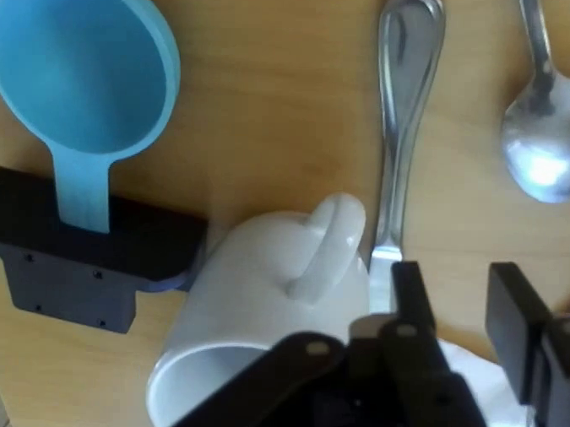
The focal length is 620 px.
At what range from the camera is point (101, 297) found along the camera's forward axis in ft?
0.975

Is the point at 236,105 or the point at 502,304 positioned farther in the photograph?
the point at 236,105

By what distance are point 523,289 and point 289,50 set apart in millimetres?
155

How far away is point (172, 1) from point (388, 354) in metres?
0.192

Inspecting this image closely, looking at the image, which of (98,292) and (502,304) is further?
(98,292)

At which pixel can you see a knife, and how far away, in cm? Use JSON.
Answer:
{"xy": [406, 72], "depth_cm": 24.9}

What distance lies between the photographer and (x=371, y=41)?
25.1cm

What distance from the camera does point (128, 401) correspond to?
0.417 m

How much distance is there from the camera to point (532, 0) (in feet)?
0.739

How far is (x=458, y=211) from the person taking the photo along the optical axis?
0.288m

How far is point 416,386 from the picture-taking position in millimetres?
98

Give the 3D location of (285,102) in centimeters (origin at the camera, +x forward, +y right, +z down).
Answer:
(27.4, 0.1, -4.9)

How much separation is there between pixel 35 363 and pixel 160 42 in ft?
0.840

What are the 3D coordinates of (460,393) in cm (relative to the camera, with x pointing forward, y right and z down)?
(9.6, 2.8, 2.9)

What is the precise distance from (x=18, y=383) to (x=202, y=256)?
0.194 metres

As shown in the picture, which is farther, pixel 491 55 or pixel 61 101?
pixel 61 101

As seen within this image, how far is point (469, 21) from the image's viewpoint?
0.782 ft

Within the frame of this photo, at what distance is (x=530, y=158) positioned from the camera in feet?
0.829
